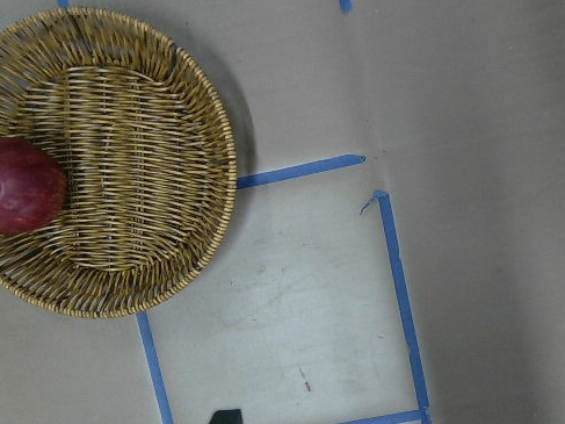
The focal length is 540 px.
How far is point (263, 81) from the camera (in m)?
0.454
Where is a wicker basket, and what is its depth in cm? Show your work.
Location: (87, 83)
Opposite edges: (107, 11), (107, 316)
Size in the image = 316 - 11 = 305 px
Actual size: about 24.1 cm
Depth = focal length * actual size / size in the image = 540 * 24.1 / 305 = 42.7 cm
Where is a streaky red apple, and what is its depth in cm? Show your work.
Location: (20, 179)
Opposite edges: (22, 139), (22, 231)
Size in the image = 231 - 139 = 92 px
Actual size: about 7.2 cm
Depth = focal length * actual size / size in the image = 540 * 7.2 / 92 = 42.3 cm
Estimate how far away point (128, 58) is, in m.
0.444
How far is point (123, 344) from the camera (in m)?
0.489
